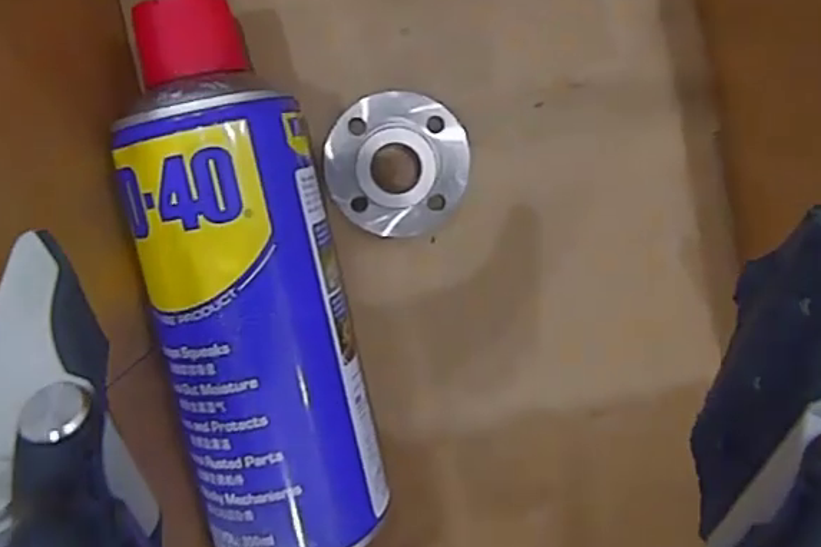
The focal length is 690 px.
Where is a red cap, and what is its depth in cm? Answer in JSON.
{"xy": [191, 37], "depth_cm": 21.8}
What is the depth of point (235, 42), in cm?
23.0
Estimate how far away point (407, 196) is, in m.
0.247
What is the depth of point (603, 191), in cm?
26.6
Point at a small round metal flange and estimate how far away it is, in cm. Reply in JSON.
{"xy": [399, 163], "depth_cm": 26.2}
